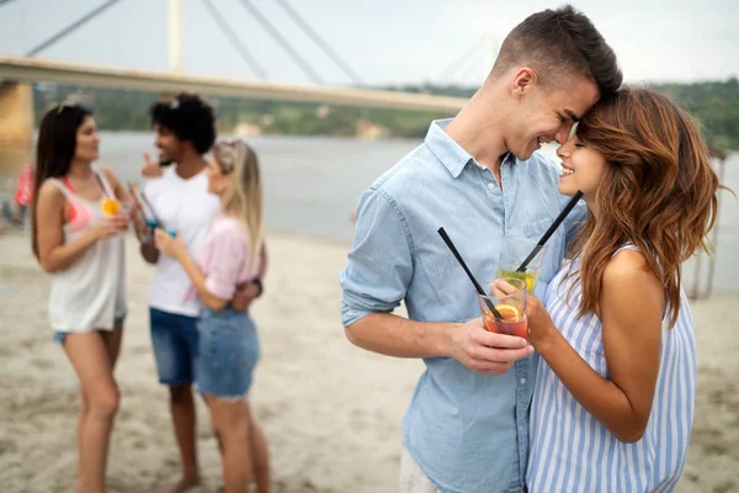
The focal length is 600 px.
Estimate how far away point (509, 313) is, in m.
1.022
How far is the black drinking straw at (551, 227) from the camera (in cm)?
110.5
